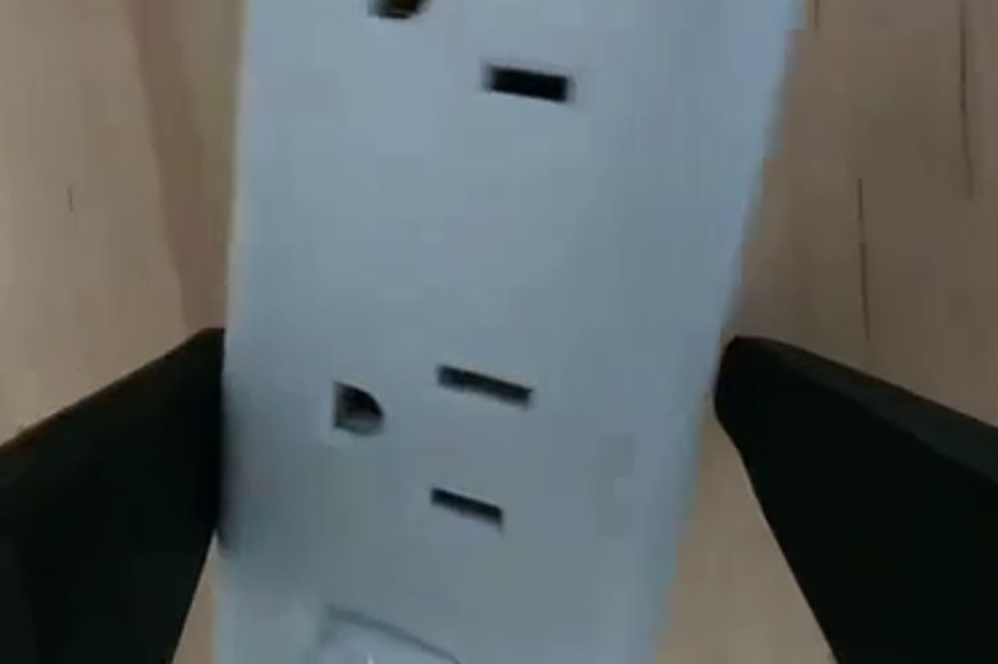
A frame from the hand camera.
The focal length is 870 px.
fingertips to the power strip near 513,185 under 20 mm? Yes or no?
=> no
